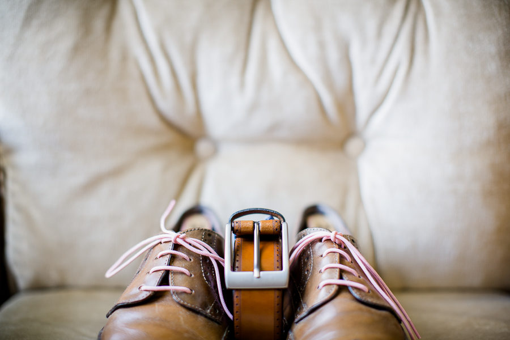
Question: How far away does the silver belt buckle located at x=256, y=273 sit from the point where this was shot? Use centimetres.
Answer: About 30.4 cm.

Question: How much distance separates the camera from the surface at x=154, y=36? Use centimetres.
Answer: About 40.7 cm.

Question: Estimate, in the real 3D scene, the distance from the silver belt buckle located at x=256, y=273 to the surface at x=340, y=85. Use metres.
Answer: About 0.206 m.

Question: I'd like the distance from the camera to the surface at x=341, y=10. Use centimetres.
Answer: About 40.5 cm.

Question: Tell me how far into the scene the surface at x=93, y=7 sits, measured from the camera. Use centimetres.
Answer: About 40.0 cm.

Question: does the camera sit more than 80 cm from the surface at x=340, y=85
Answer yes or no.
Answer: No.

